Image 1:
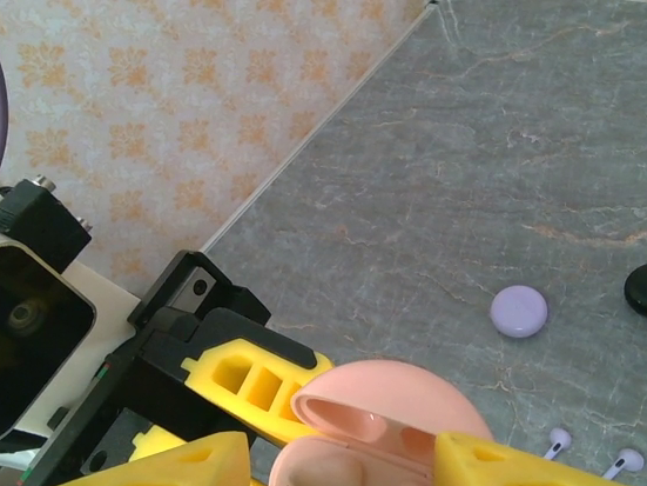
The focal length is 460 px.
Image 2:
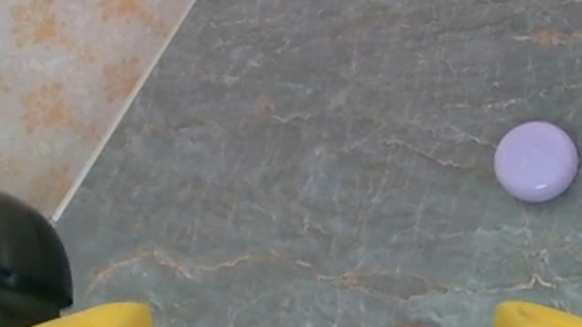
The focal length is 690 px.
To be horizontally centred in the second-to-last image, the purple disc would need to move left.
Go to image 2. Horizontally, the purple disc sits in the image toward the right.
